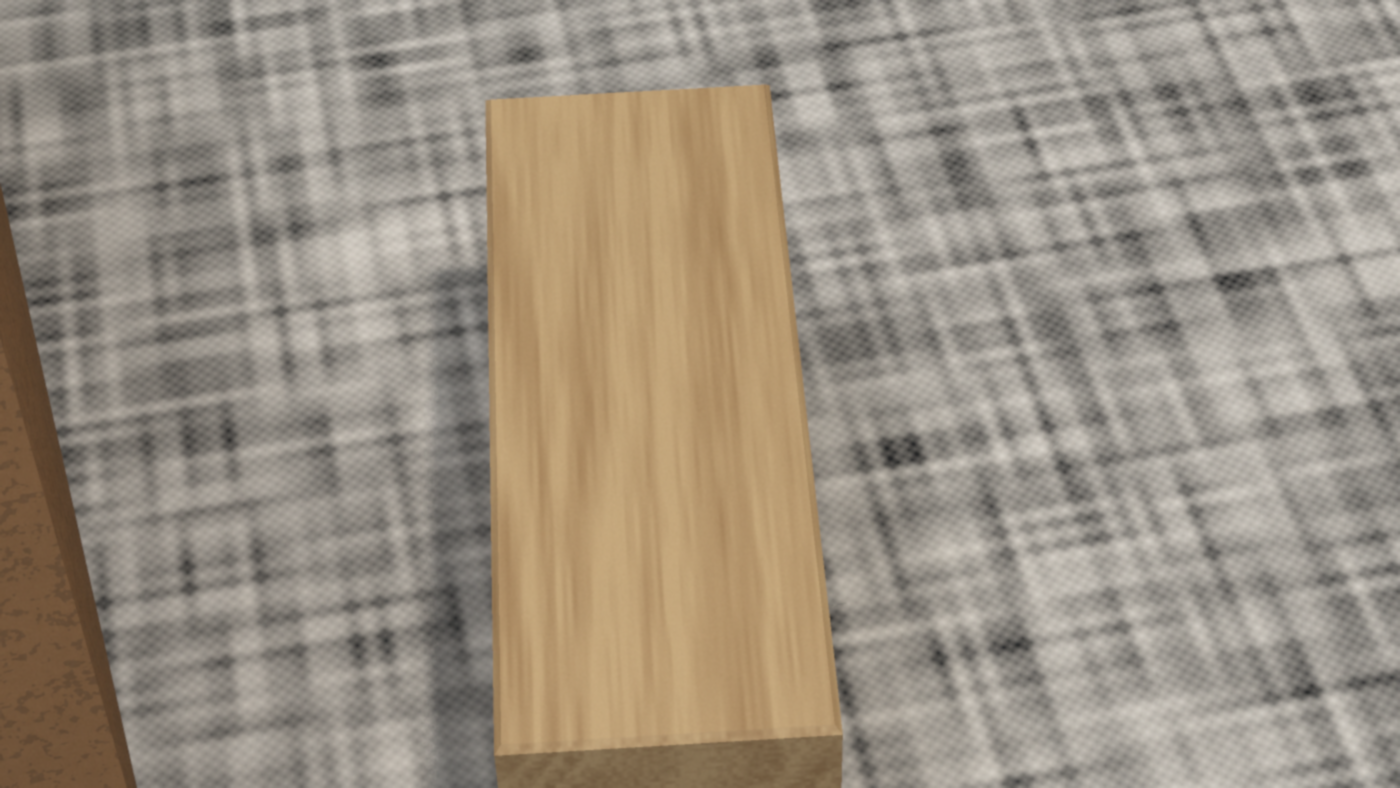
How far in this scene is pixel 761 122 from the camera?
582 millimetres

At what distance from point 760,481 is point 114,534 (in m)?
0.166

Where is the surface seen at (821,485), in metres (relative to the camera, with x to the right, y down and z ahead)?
(0.026, 0.019, 0.621)

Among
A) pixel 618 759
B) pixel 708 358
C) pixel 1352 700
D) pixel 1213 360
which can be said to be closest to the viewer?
pixel 618 759

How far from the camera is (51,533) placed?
1.474ft

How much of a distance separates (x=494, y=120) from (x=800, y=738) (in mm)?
160

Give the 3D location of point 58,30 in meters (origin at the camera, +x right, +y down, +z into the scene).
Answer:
(-0.158, -0.090, 0.727)

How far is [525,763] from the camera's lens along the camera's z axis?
1.584 ft

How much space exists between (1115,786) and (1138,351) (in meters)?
0.116

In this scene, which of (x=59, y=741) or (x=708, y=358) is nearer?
(x=59, y=741)

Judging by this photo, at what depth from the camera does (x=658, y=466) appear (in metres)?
0.521

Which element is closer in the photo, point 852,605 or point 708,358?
point 708,358

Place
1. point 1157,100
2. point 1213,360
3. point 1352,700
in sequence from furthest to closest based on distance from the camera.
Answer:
point 1157,100
point 1213,360
point 1352,700

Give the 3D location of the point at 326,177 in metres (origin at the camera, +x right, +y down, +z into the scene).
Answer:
(-0.087, -0.051, 0.689)

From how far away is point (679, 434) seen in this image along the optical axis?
0.526 m

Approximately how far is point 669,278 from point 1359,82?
228 mm

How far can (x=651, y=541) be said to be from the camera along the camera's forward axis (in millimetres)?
509

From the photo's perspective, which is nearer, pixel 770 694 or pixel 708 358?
pixel 770 694

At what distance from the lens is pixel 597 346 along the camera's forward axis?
541 mm

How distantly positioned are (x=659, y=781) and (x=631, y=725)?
0.49 inches

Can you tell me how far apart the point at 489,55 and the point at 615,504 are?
0.752 ft

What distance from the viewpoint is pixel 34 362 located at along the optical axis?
1.933ft

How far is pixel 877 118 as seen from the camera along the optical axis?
2.293 feet
